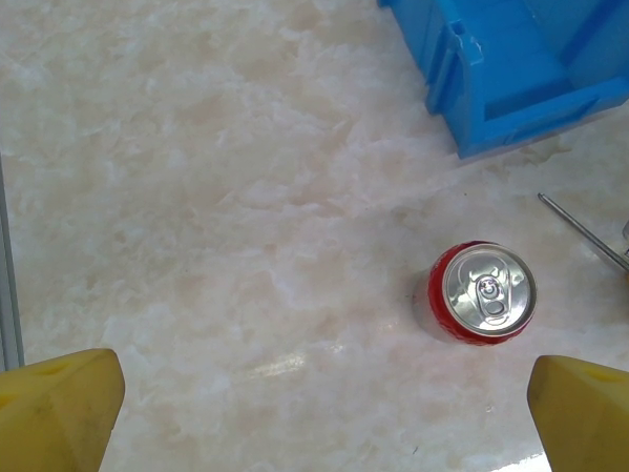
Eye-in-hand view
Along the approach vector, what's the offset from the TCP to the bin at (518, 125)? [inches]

10.4 inches

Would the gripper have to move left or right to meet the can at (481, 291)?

right

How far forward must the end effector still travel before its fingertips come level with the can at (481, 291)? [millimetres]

132 millimetres

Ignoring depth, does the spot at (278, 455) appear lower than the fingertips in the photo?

yes

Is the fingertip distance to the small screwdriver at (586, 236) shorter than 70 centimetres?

yes

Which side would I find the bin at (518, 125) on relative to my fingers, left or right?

right

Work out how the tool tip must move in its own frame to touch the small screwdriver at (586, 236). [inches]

right by 8.9 inches, down by 3.7 inches and forward by 9.7 inches

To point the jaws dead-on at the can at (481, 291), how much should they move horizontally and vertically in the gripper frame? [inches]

right by 3.6 inches and down by 2.8 inches

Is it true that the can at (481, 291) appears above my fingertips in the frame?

yes

